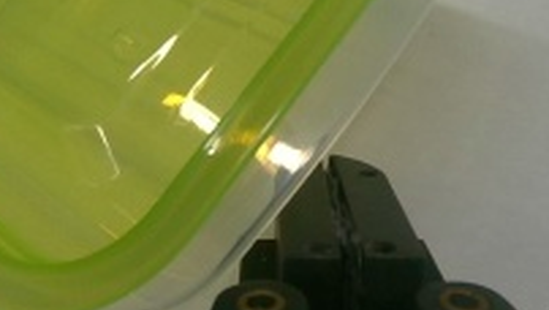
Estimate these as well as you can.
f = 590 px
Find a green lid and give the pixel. (39, 39)
